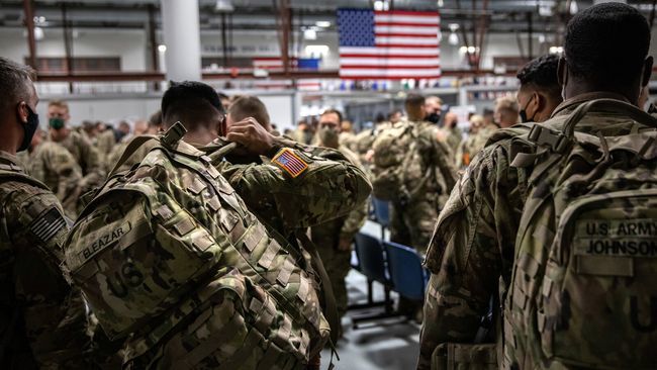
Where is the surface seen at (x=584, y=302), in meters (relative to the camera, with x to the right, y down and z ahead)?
(0.52, 0.24, 1.18)

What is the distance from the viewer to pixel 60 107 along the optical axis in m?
6.15

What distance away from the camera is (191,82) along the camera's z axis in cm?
213

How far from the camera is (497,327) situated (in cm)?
158

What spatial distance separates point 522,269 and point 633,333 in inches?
10.1

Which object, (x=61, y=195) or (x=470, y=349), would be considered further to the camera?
(x=61, y=195)

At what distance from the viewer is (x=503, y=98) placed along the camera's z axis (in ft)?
13.0

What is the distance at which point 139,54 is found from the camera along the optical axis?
19641 millimetres

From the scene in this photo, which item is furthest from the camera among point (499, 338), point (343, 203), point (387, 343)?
point (387, 343)

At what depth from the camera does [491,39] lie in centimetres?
2203

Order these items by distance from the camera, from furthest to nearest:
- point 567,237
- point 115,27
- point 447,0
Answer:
point 115,27 > point 447,0 > point 567,237

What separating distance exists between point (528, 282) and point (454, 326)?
0.34 metres

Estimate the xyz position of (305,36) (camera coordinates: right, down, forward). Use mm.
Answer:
(-698, -4545, 17906)

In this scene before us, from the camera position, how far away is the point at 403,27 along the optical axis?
7.92 m

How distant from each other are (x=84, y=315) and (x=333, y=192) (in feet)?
3.18

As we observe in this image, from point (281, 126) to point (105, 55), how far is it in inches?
336

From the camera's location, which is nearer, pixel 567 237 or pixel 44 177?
pixel 567 237

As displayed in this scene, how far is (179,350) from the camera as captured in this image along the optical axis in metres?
1.55

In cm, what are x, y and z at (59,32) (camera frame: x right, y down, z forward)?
(-865, -489, 1873)

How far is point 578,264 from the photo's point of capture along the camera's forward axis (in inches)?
46.4

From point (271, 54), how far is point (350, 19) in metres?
13.2

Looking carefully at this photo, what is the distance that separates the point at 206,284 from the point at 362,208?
312 cm
